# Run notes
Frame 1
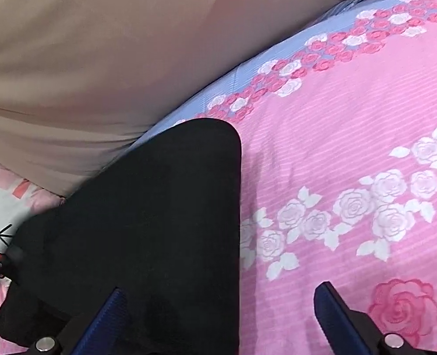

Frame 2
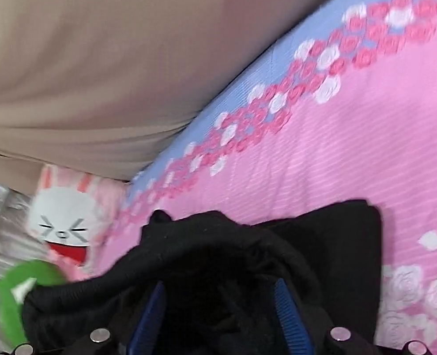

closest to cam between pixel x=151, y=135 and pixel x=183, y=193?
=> pixel x=183, y=193
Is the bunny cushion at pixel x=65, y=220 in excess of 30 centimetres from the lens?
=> yes
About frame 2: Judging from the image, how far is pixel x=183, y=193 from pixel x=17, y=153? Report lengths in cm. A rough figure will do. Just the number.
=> 71
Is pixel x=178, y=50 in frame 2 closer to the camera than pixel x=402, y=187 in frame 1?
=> no
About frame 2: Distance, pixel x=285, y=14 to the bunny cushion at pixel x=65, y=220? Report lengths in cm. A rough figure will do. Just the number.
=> 87
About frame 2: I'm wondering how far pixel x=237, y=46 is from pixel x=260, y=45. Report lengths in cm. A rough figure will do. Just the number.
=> 4
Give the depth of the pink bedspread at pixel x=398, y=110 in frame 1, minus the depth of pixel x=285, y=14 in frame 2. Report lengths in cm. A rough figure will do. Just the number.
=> -17
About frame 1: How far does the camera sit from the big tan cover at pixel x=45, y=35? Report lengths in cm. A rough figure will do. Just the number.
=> 36
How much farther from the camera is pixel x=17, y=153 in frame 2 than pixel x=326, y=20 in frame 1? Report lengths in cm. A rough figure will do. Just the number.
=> 36
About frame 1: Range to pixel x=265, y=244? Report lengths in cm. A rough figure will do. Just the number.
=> 18
